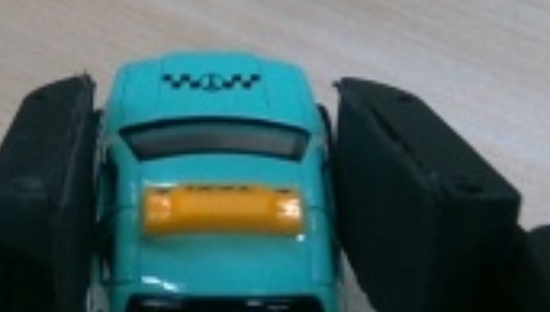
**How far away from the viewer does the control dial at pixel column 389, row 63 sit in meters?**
I'd need a view that shows the control dial, and this one doesn't.

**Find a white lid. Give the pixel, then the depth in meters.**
I'd need a view that shows the white lid, and this one doesn't.

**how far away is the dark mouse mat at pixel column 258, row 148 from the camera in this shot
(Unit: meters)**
I can't find the dark mouse mat in this picture.

